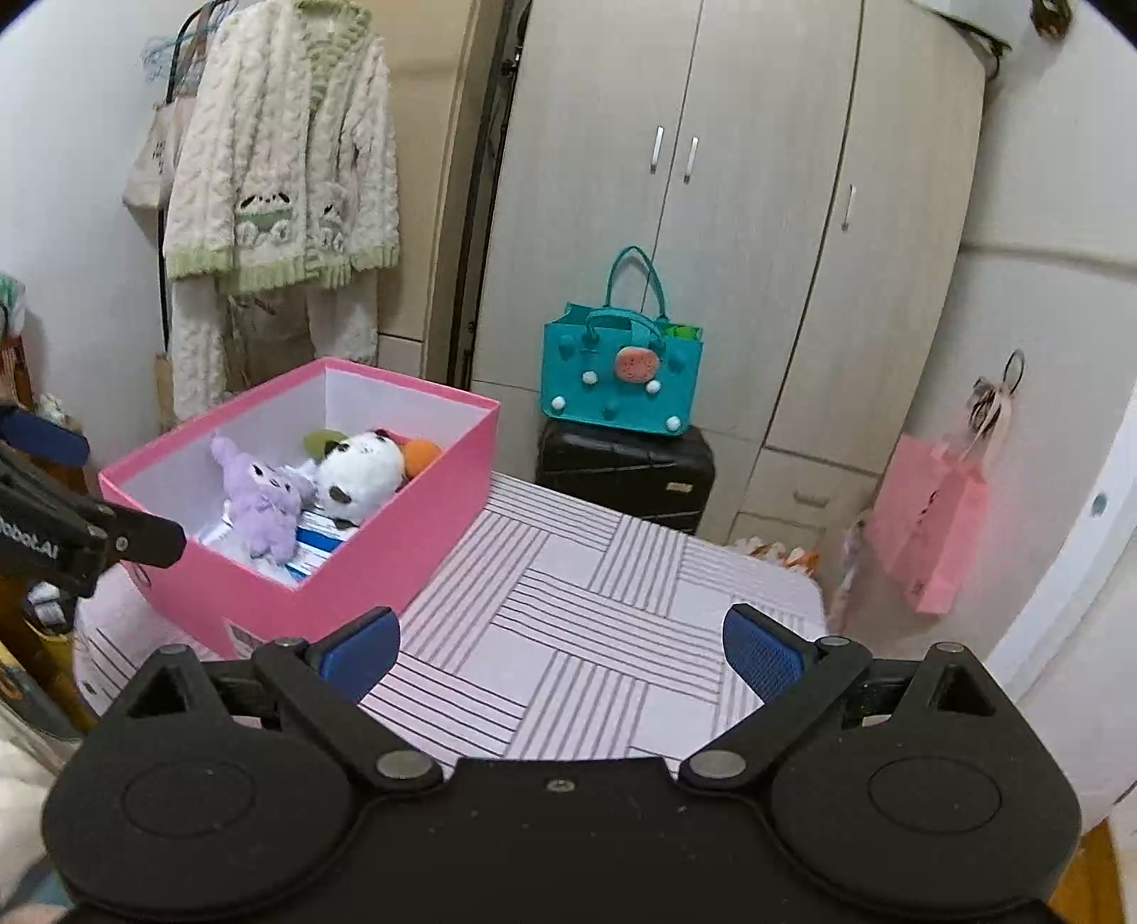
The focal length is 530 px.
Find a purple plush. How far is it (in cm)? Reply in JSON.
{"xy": [263, 502], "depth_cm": 36.3}
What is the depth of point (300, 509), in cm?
42.0
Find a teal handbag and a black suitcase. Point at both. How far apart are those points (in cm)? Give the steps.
Teal handbag: at (622, 377), depth ≈ 96.3 cm
Black suitcase: at (626, 470), depth ≈ 101.9 cm
Offset across the image ≈ 17.0 cm
Depth offset = 101.9 − 96.3 = 5.6 cm
Total distance = √(offset across the image² + depth offset²) = √(17.0² + 5.6²) = 17.9 cm
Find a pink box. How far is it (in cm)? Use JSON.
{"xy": [399, 541], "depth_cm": 33.8}
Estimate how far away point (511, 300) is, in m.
1.11
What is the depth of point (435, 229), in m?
1.15
